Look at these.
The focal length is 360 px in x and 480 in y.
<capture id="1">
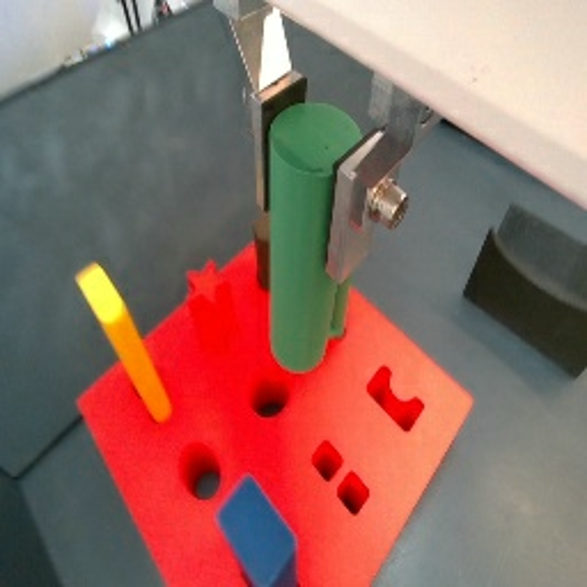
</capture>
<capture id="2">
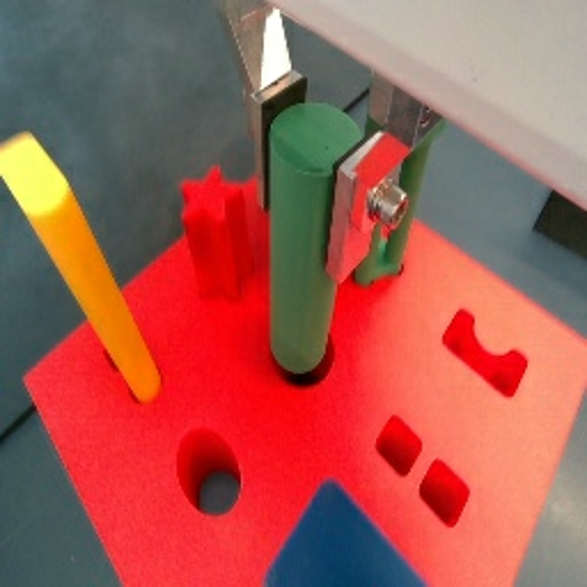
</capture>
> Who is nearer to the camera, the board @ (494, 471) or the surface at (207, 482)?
The board @ (494, 471).
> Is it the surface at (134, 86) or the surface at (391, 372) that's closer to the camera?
The surface at (391, 372).
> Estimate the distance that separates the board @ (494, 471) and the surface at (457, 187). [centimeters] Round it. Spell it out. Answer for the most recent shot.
Twenty-three centimetres.
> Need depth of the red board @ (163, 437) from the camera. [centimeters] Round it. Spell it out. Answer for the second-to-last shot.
Twenty-eight centimetres.
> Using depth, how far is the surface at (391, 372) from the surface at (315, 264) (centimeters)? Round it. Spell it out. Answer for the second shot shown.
Eight centimetres.
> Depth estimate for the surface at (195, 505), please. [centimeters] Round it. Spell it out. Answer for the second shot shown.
Twenty centimetres.
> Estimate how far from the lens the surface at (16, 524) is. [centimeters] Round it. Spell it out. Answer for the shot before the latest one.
Twenty-eight centimetres.
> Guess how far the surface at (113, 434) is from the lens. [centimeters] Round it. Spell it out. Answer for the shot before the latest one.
Twenty-eight centimetres.
